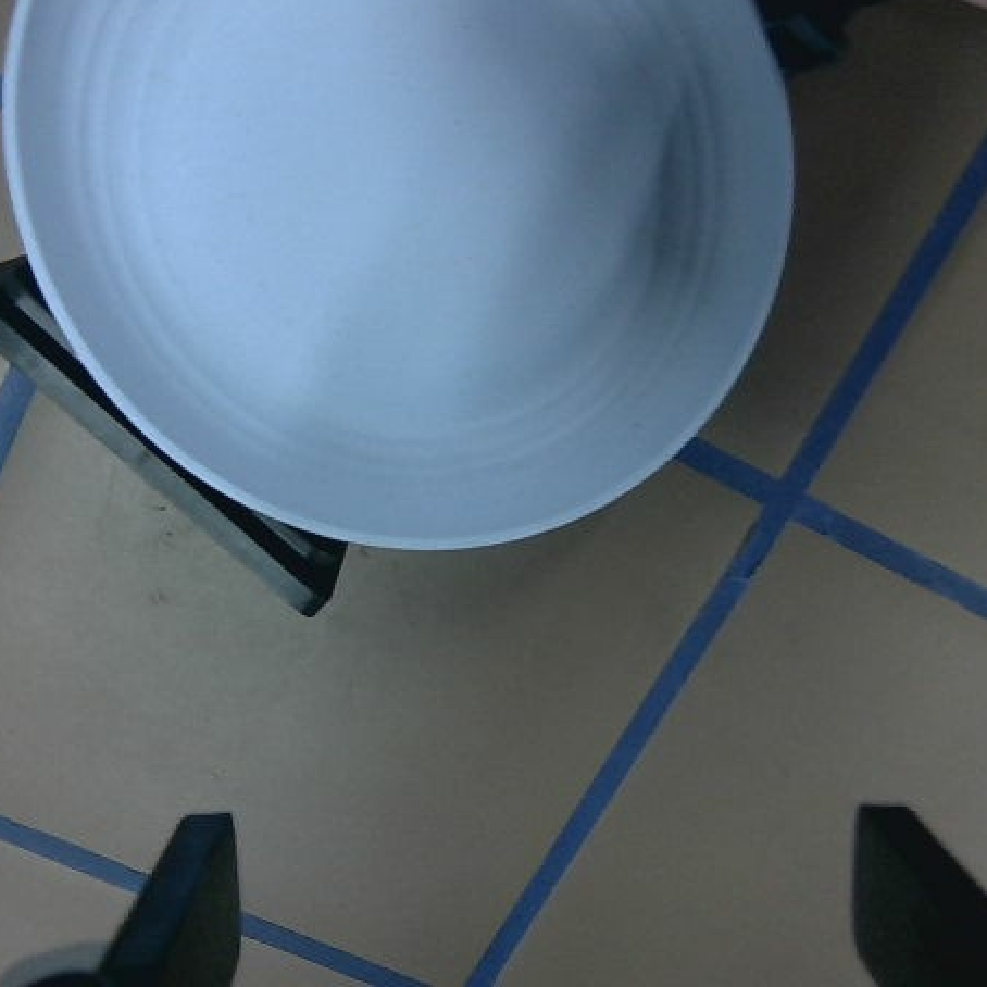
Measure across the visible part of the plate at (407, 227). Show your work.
True size ≈ 19.2 cm
Opposite edges: (27, 245), (785, 245)
Apparent size = 785 − 27 = 758 px
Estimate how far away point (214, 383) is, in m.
0.28
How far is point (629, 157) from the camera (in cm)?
28.1
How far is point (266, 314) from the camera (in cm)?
29.0
